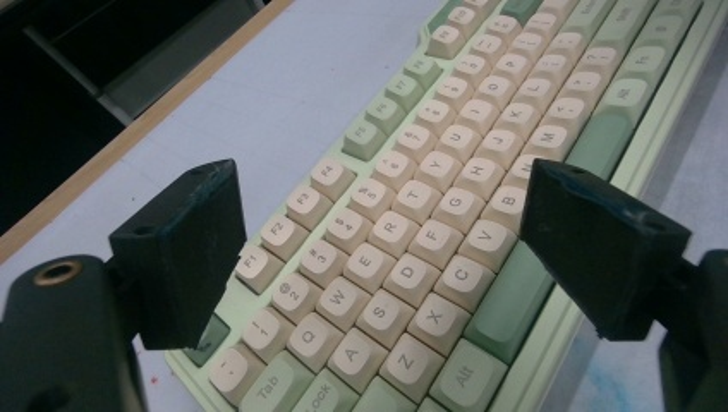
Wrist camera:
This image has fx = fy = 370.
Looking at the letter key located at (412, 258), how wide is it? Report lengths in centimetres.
1.5 centimetres
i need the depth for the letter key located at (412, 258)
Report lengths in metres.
0.152 metres
